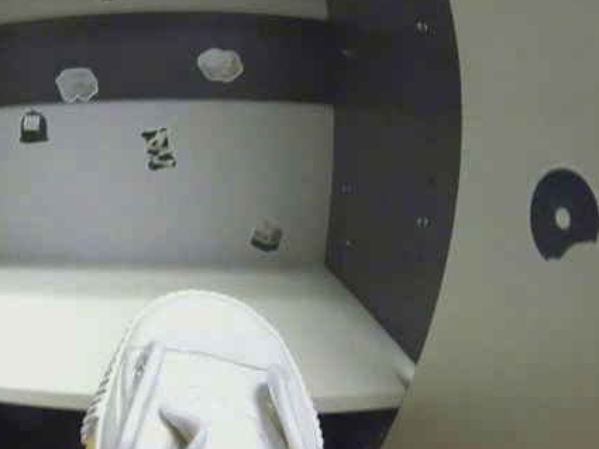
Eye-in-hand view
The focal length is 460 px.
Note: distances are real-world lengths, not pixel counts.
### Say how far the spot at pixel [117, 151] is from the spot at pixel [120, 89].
about 8.0 cm

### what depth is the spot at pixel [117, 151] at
about 45.8 cm

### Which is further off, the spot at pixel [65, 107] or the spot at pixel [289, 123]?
the spot at pixel [289, 123]

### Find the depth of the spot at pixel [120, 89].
about 44.4 cm

